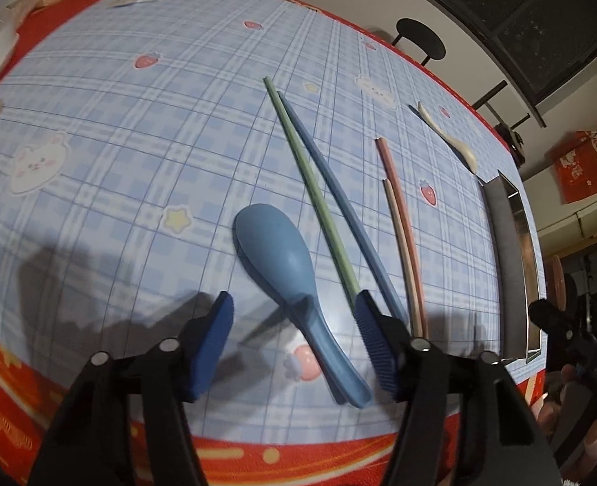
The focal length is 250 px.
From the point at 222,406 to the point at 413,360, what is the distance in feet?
0.35

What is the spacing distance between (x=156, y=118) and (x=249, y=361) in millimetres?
180

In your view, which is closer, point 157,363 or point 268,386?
point 157,363

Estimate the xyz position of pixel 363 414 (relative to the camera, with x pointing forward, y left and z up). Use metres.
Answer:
(0.143, -0.046, -0.121)

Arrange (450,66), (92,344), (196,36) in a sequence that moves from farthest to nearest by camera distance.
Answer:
(450,66)
(196,36)
(92,344)

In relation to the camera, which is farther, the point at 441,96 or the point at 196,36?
the point at 441,96

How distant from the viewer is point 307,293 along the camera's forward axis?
14.3 centimetres

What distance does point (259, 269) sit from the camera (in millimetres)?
142

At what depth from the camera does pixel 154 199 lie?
0.445 feet

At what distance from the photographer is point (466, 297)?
8.63 inches

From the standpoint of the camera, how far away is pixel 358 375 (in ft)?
0.47

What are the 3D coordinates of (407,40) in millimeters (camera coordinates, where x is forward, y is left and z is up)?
(833, -533, 969)

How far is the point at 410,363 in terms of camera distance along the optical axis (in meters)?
0.07

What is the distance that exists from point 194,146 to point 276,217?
7.9 centimetres

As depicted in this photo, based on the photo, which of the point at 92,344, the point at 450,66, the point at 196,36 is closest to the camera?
the point at 92,344

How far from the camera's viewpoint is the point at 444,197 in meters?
0.25

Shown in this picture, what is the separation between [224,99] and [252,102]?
25 millimetres

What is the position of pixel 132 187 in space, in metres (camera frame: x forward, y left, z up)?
(0.132, 0.105, 0.035)

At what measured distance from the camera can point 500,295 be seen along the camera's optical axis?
25.5 cm

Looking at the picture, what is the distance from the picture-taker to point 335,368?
14.1 centimetres

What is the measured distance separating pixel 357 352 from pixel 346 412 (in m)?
0.04

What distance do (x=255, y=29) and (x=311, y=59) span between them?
8.9 cm
